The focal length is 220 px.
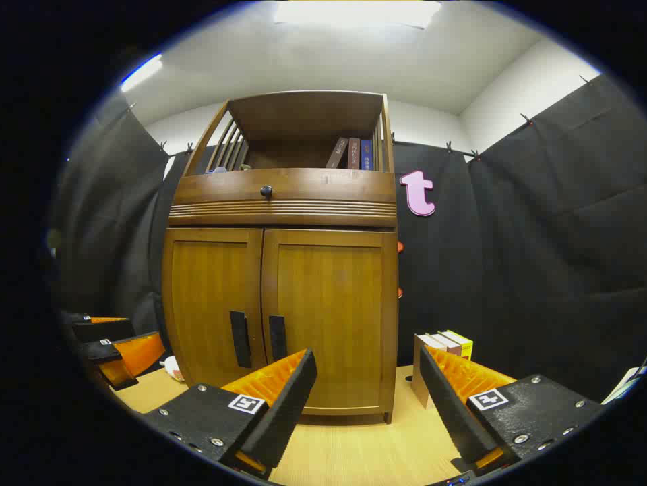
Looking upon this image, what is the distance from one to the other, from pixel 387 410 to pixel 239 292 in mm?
498

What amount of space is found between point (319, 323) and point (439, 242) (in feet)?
2.898

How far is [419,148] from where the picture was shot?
1.199 metres

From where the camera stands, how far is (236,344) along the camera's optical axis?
1.234 feet

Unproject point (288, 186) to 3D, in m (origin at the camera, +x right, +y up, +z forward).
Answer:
(-0.087, 0.149, 0.489)

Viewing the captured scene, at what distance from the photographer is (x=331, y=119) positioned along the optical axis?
777 millimetres

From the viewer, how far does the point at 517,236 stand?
741 millimetres

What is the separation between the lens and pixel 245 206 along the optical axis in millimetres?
478

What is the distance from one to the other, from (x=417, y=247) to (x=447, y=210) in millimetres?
317

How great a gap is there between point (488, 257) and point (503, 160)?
26.66 inches

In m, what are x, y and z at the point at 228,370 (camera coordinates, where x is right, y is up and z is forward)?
(-0.254, -0.342, 0.401)

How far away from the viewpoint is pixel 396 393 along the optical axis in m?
0.604

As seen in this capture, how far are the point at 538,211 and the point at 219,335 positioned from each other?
4.308 feet

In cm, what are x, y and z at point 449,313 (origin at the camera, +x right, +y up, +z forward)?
(64.4, -42.3, 92.6)

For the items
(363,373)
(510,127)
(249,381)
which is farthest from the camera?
(510,127)

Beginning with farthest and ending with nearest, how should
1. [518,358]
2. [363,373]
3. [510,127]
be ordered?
[510,127] → [518,358] → [363,373]

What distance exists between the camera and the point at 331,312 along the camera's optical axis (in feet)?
1.405

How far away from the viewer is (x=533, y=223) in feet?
2.105

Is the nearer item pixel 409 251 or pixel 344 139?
pixel 344 139

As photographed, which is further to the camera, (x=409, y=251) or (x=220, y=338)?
(x=409, y=251)

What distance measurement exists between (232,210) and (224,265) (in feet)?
0.474

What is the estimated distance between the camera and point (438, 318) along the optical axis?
93.4 cm
